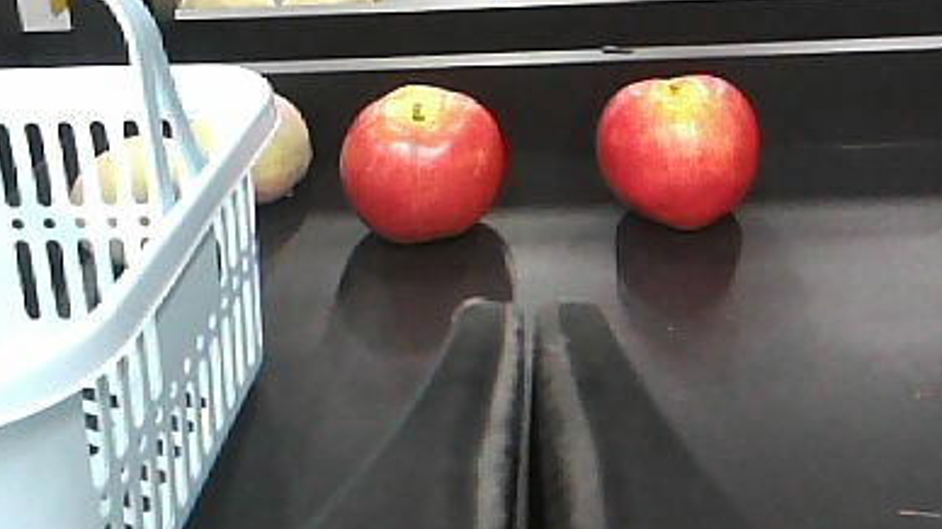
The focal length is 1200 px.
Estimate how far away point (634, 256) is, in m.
0.693
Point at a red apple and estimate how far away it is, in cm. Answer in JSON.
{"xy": [421, 163], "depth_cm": 68.0}
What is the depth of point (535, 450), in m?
0.105
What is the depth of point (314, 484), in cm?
52.5
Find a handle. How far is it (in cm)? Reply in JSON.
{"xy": [134, 20], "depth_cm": 42.7}
